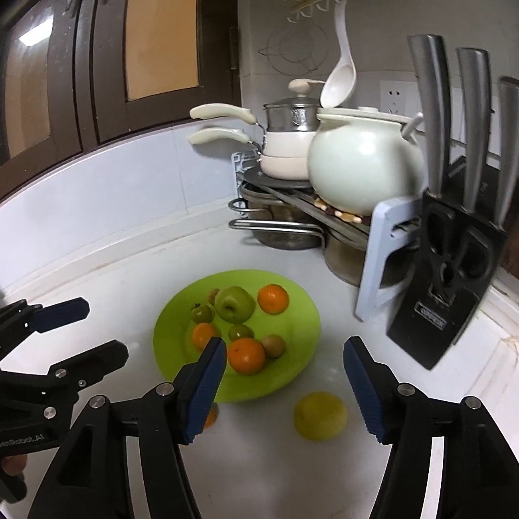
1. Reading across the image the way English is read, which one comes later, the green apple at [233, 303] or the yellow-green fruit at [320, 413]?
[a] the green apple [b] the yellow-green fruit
[b]
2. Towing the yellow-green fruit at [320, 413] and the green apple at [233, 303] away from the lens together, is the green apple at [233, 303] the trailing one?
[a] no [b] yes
[a]
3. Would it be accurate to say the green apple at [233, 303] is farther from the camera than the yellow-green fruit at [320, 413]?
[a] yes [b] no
[a]
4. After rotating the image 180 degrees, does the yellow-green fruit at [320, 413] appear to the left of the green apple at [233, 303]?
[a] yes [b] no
[a]
